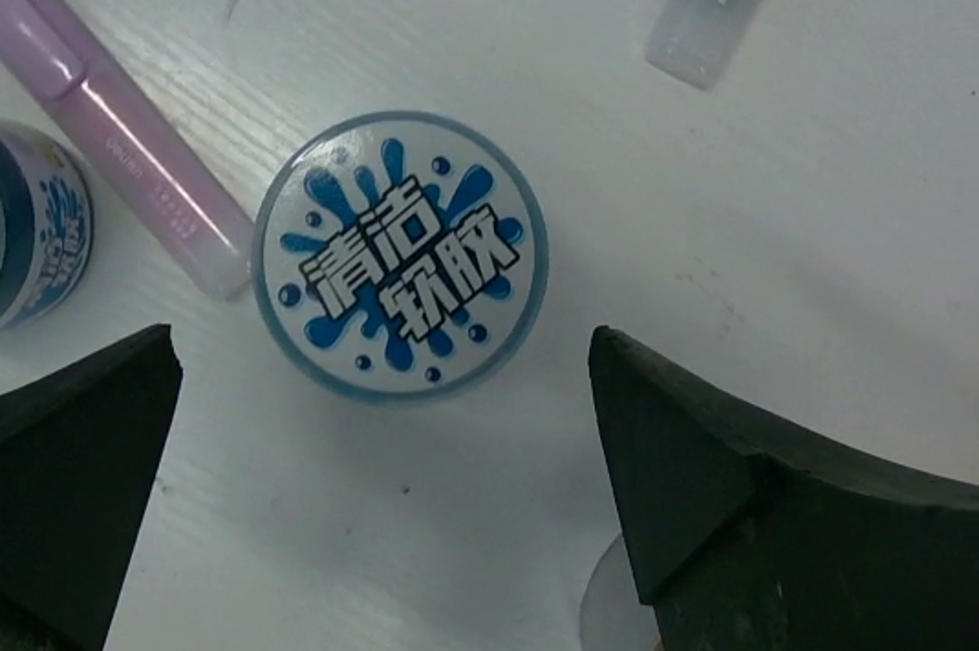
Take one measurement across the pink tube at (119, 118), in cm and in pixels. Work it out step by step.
True size ≈ 2.4 cm
Edges: (81, 152), (145, 97)
Size in pixels = sqrt((145 - 81)^2 + (152 - 97)^2) = 84 px
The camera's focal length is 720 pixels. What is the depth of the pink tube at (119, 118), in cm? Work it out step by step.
Depth = focal length * true size / size in pixels = 720 * 2.4 / 84 = 20.6 cm
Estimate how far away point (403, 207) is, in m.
0.153
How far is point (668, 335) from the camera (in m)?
0.227
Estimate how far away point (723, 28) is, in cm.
21.8
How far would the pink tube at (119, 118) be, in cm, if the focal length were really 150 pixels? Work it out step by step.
Depth = focal length * true size / size in pixels = 150 * 2.4 / 84 = 4.3 cm
